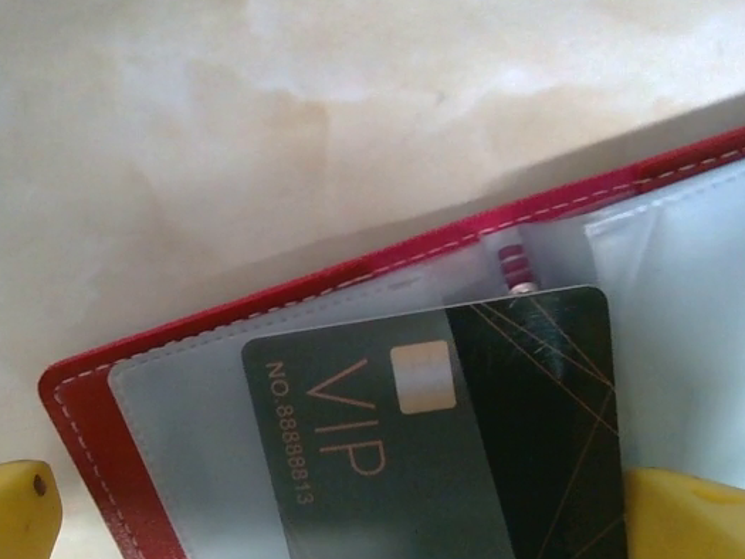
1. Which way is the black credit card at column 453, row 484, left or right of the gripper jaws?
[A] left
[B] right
[B]
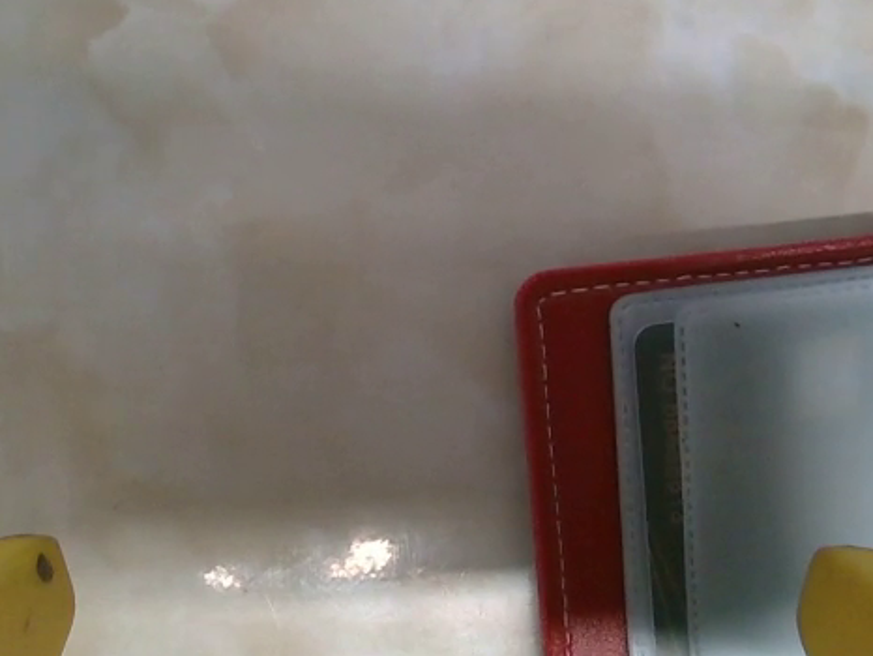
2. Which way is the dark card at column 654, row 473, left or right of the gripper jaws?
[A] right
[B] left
[A]
